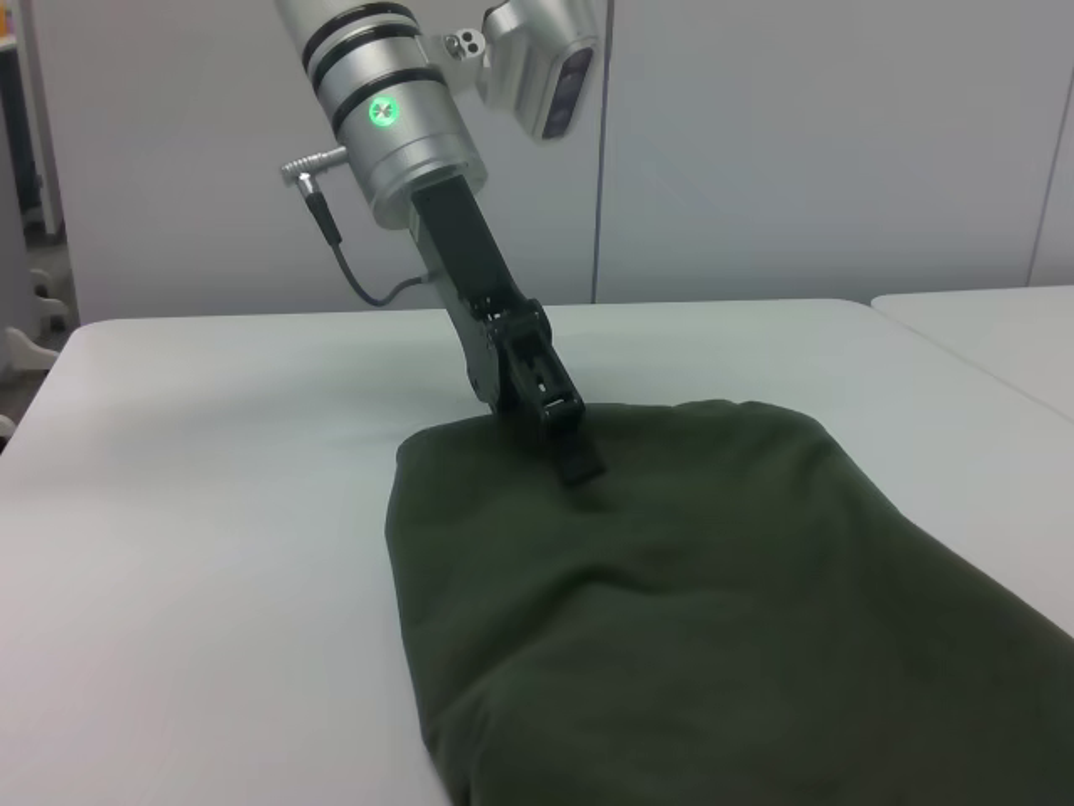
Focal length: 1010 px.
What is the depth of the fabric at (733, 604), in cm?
38.8
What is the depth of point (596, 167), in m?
0.811
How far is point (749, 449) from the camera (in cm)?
53.8
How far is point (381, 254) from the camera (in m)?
0.800
